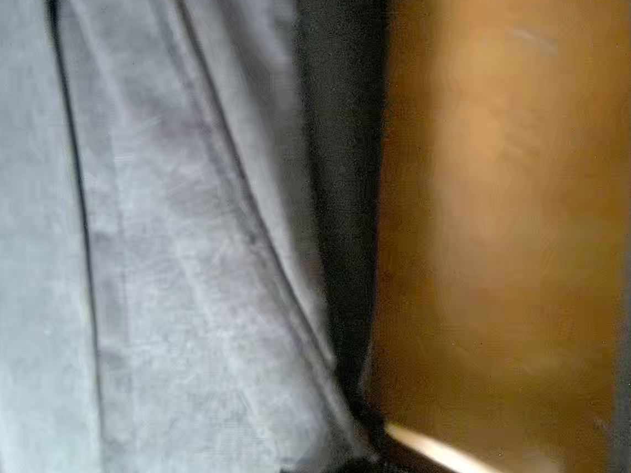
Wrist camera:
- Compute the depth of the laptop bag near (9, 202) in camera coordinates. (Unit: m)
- 0.130 metres.
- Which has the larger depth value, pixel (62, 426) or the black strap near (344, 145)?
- Pixel (62, 426).
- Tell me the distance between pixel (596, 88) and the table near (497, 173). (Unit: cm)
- 1.9 centimetres.
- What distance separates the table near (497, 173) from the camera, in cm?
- 7.3 centimetres.
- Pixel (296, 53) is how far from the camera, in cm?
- 7.8 centimetres.
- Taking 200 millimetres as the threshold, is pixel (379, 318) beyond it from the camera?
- Nope.
